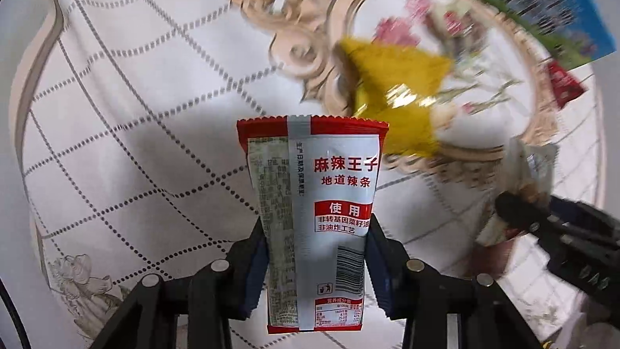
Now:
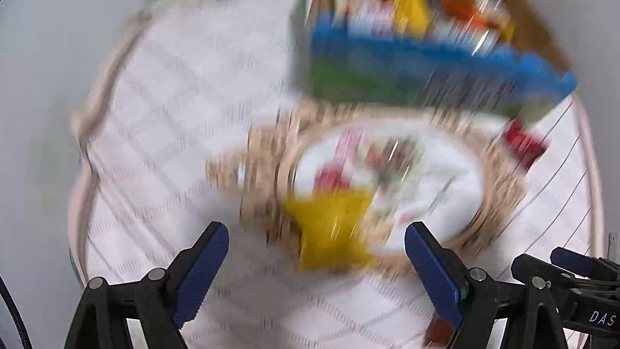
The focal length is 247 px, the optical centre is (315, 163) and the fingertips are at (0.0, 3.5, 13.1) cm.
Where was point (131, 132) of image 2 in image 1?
out of view
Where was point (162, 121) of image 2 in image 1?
out of view
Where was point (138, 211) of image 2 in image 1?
[108, 52]
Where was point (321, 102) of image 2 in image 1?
out of view
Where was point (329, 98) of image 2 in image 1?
out of view
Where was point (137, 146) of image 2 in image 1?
out of view
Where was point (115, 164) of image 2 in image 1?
out of view
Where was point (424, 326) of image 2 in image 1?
[469, 249]
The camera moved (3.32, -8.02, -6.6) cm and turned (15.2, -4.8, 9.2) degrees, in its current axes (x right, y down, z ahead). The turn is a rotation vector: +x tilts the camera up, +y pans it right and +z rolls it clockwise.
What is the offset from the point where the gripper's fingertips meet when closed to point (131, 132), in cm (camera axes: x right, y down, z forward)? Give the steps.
In image 1: out of view, so can't triangulate
Estimated depth ≈ 23.2 cm
Right of the camera ≈ -22.0 cm
Down from the camera ≈ -3.7 cm
Offset = (right, down, depth) − fingertips = (-22.0, -3.7, 23.2) − (0.0, 3.5, 13.1) = (-22.0, -7.2, 10.1) cm
Between the fingers? no
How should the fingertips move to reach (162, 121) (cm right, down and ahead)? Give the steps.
In image 1: out of view, so can't triangulate
Estimated depth ≈ 24.2 cm
Right of the camera ≈ -17.6 cm
Down from the camera ≈ -4.9 cm
Offset = (right, down, depth) − fingertips = (-17.6, -4.9, 24.2) − (0.0, 3.5, 13.1) = (-17.6, -8.4, 11.1) cm
Between the fingers? no
